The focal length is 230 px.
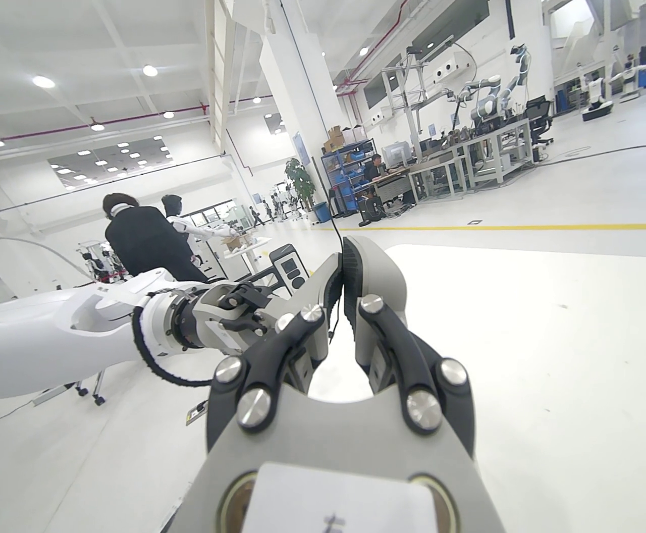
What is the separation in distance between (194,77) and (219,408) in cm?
775.7

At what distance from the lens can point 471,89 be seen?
3.497 m

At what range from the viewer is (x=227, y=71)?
4.878 m

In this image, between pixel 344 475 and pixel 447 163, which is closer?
pixel 344 475

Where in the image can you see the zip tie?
(334,223)

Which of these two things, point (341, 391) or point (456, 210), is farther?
point (456, 210)

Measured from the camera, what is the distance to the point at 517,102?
3941mm

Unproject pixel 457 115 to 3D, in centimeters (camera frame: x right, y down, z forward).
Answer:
(205.6, -238.4, 400.6)

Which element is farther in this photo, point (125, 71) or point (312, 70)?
point (125, 71)

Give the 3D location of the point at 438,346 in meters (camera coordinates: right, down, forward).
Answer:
(0.155, 0.157, 0.361)

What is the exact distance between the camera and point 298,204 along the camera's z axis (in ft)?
19.747

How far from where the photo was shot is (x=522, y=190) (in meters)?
2.829

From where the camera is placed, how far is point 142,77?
15.961ft

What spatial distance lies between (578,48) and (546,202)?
4.264 meters

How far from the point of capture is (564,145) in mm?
3822

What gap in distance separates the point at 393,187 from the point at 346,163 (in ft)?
3.431

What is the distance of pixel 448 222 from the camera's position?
9.134 ft

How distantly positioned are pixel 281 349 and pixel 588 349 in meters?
0.393
